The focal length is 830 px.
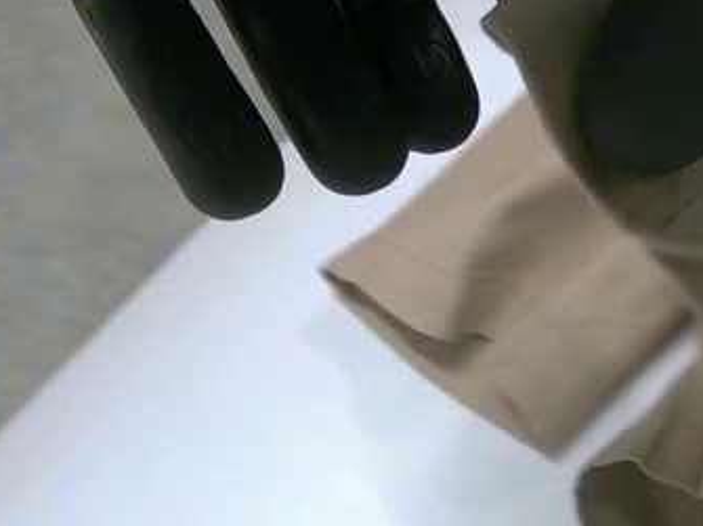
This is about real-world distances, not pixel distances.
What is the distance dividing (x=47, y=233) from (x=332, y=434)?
0.415 metres

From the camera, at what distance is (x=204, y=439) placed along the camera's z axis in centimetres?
57.7

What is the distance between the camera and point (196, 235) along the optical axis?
0.823 m

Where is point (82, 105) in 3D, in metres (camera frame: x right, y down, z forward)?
(-0.241, -0.144, 0.767)

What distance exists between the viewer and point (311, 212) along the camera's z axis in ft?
2.254

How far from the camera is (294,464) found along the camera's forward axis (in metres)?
0.500

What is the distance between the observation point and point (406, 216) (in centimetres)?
57.7

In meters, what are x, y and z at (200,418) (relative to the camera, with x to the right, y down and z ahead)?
(-0.103, 0.107, 0.597)

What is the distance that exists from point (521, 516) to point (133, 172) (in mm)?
545

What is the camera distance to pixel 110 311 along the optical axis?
32.45 inches

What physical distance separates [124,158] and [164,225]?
7.5 cm

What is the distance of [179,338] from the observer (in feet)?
2.288

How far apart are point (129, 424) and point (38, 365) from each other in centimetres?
20.3

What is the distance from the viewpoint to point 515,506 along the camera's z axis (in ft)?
1.253

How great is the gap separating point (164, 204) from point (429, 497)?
488mm

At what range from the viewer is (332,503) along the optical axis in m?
0.459

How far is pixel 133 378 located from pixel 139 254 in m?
0.159

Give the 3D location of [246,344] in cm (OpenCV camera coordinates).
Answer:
(-7.5, 5.9, 61.8)
